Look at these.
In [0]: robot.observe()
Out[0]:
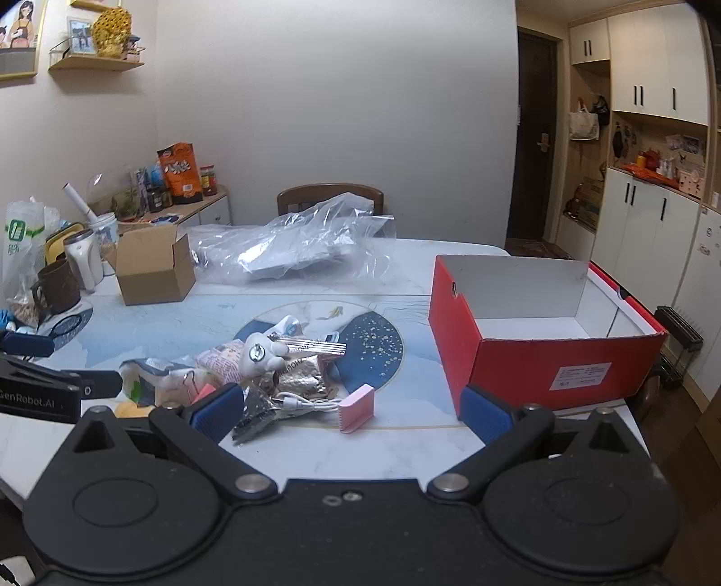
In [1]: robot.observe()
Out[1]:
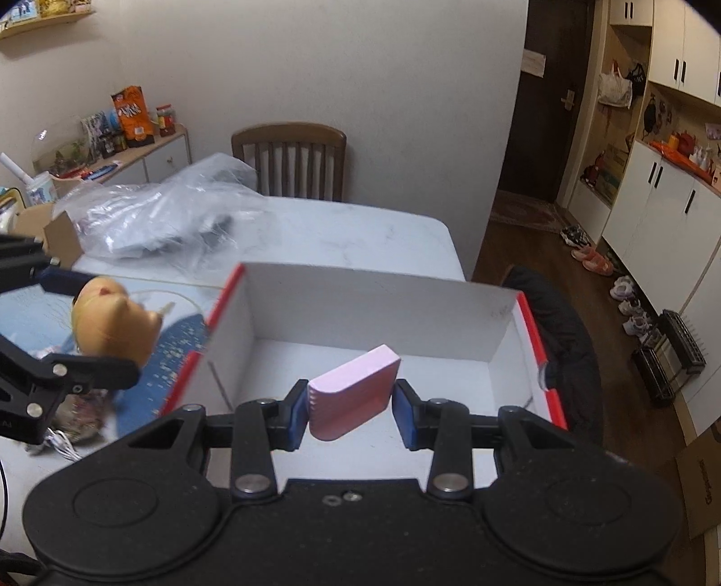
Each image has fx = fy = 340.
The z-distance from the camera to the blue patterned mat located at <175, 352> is 13.8 inches.
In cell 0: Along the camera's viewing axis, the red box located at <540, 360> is 11.9 inches out.
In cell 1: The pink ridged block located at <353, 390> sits 4.8 inches from the camera.
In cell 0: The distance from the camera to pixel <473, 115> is 41.2 inches.
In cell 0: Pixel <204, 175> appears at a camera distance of 43.3 inches.
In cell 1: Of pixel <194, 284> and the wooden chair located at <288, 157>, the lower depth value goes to pixel <194, 284>.
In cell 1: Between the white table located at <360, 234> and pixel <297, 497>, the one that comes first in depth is pixel <297, 497>.
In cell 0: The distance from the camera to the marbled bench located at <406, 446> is 12.4 inches.
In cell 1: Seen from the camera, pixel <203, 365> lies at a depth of 8.9 inches.
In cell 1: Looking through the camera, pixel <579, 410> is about 10.9 inches away.
